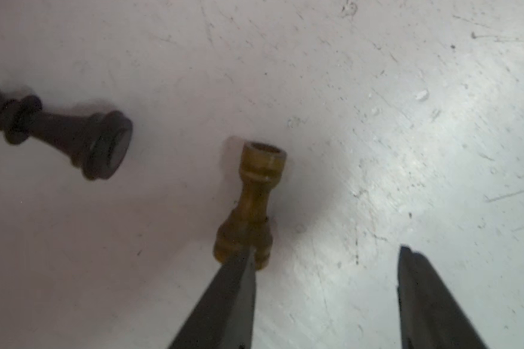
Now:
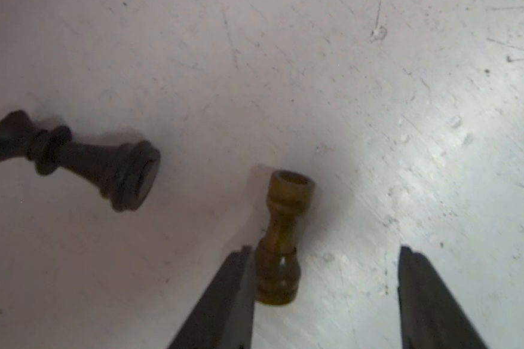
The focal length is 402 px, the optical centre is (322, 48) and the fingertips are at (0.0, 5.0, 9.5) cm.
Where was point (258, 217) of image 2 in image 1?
[231, 188]
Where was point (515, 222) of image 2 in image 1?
[480, 192]
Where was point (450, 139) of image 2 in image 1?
[418, 112]
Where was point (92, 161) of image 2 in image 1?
[62, 131]
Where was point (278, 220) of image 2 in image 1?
[250, 188]
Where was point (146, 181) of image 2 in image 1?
[118, 151]
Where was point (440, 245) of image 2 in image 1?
[408, 215]
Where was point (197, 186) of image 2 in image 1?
[170, 157]
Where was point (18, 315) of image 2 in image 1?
out of view
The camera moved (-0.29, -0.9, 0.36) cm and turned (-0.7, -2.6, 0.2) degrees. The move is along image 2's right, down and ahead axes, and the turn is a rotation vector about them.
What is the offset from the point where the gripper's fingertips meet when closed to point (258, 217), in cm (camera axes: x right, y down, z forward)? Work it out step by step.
Same point in image 1: (231, 188)
Lens distortion: small
Without the rotation = (231, 188) rotated by (0.7, 2.6, -0.2) degrees = (251, 182)
Shift in y = 182 − 217 = -35 px
Pixels from centre = 182 − 48 = 134 px
Depth = (focal length × move down − pixels from centre × move ahead) / shift = (402 × (-0.9) − 134 × 0.36) / (-35) = (-361.8 − 48.24) / (-35) = -410.04 / (-35) = 11.7 cm
Right of the camera ≈ -1.9 cm
Down from the camera ≈ 4.6 cm
Offset = (right, down, depth) − fingertips = (-1.9, 4.6, 11.7) − (0.0, 5.0, 9.5) = (-1.9, -0.4, 2.2) cm
Is that point where the fingertips would close? no
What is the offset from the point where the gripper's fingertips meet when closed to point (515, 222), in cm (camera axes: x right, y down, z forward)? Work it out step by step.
Same point in image 1: (480, 192)
Lens distortion: small
Without the rotation = (480, 192) rotated by (0.7, 2.6, -0.2) degrees = (501, 189)
Shift in y = 189 − 222 = -33 px
Pixels from centre = 189 − 48 = 141 px
Depth = (focal length × move down − pixels from centre × move ahead) / shift = (402 × (-0.9) − 141 × 0.36) / (-33) = (-361.8 − 50.76) / (-33) = -412.56 / (-33) = 12.5 cm
Right of the camera ≈ 6.0 cm
Down from the camera ≈ 5.1 cm
Offset = (right, down, depth) − fingertips = (6.0, 5.1, 12.5) − (0.0, 5.0, 9.5) = (6.0, 0.1, 3.0) cm
Is that point where the fingertips would close? no
